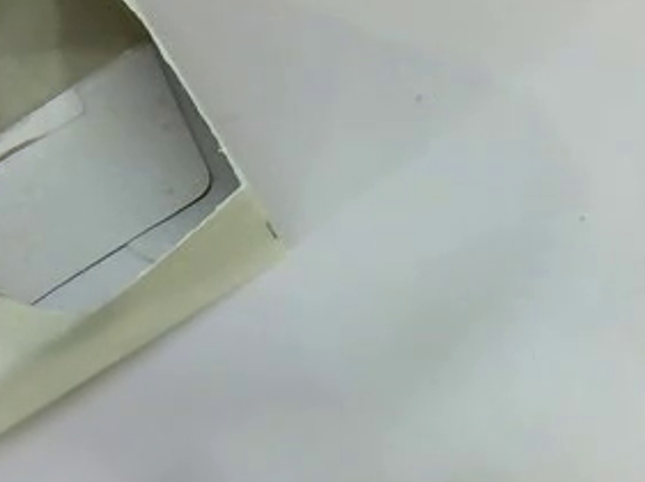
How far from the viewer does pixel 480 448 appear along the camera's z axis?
0.23 meters

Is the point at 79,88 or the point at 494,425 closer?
the point at 494,425

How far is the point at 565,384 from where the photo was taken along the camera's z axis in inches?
9.34

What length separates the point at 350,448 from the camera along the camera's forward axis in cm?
23.7

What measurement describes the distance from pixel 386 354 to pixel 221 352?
0.05 metres

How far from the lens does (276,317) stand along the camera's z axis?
245mm

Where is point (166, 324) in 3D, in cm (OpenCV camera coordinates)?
(-4.5, 2.4, 23.5)

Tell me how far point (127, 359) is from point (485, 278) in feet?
0.36

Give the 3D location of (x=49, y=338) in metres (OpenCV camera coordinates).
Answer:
(-0.064, 0.022, 0.188)

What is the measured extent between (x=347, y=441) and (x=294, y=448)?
1.6 centimetres

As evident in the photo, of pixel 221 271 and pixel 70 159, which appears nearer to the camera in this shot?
pixel 221 271

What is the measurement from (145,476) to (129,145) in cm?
10.3

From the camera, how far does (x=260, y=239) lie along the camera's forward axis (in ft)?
0.74

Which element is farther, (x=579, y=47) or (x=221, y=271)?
(x=579, y=47)

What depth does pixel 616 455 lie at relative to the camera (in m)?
0.23

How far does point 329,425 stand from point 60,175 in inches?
4.57

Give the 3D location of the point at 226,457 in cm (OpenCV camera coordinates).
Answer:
(-2.8, 6.4, 23.8)

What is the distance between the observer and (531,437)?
0.23m

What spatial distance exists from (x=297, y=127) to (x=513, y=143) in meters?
0.07

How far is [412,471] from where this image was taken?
0.23 metres

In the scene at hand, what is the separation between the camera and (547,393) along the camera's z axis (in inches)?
9.33
